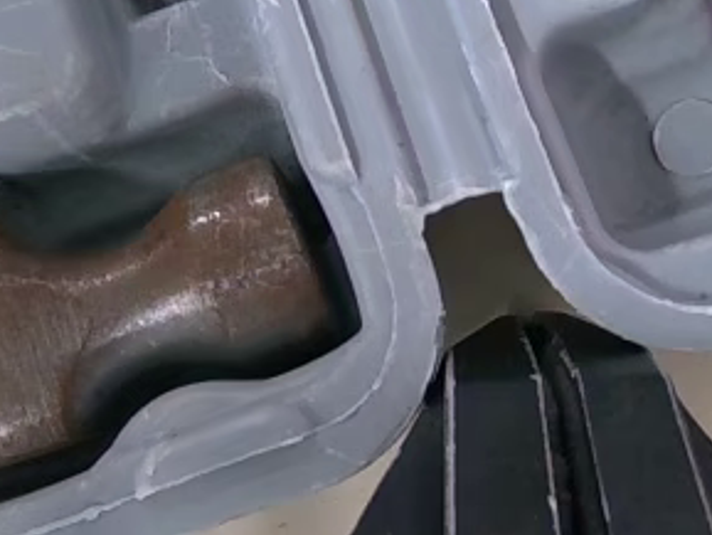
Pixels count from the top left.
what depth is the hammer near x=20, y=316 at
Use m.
It's 0.093 metres away.
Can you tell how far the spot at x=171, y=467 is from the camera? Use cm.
That's 8.7 centimetres.
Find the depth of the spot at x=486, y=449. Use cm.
I'd say 7.4 centimetres.
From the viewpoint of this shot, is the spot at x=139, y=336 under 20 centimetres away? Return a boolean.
True
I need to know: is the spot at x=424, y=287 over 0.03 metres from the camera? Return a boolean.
True
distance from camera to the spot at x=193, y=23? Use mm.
96 millimetres from the camera.
